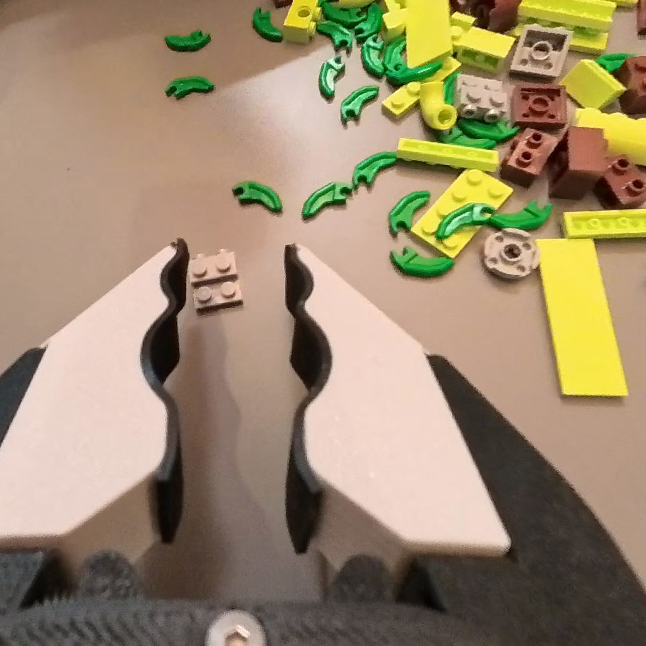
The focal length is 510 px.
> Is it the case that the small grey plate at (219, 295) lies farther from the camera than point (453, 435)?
yep
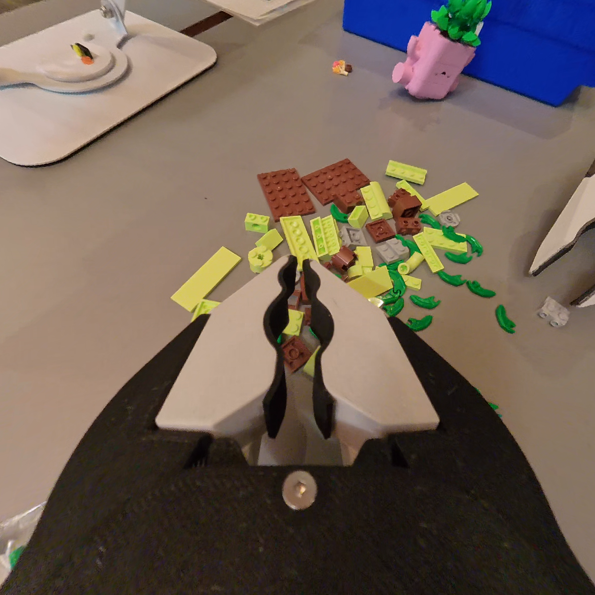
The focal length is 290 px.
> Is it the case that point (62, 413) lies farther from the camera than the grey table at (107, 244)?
nope
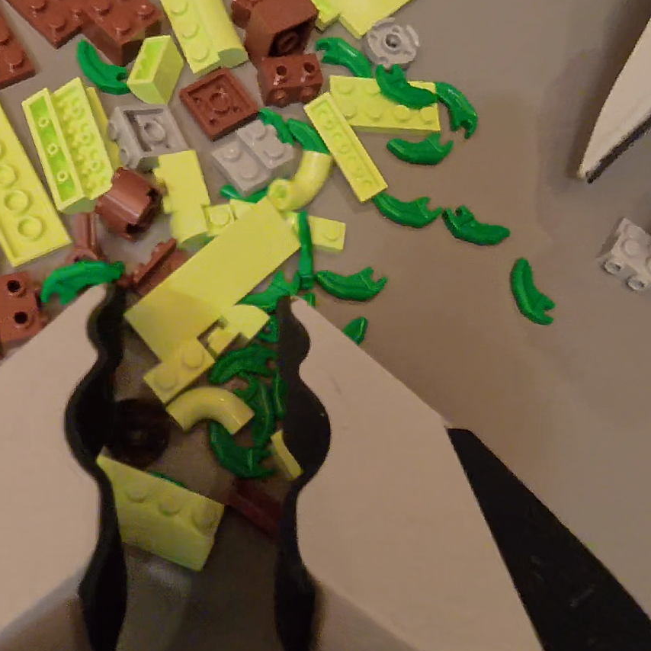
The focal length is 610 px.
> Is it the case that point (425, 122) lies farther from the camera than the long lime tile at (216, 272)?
yep
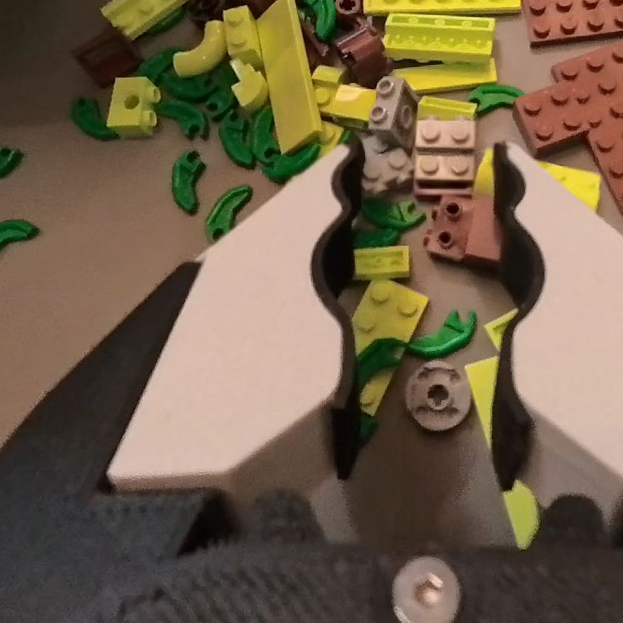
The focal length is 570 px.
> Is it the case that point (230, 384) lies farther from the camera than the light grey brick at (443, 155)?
nope
